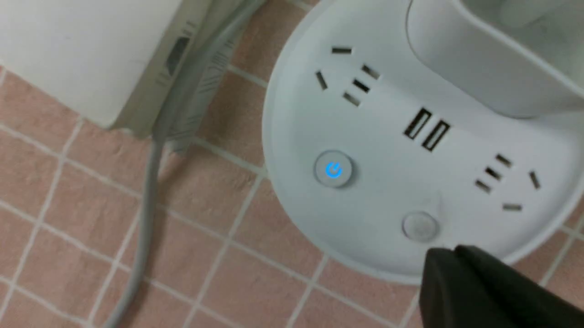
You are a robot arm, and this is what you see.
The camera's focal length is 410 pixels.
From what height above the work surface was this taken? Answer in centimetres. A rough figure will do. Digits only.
20
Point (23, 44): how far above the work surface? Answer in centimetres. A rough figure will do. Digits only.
4
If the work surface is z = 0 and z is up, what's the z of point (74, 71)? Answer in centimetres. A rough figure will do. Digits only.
4
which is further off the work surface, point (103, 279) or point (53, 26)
point (53, 26)
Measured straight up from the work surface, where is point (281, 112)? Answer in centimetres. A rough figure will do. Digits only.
3
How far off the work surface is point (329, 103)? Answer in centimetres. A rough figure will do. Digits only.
3
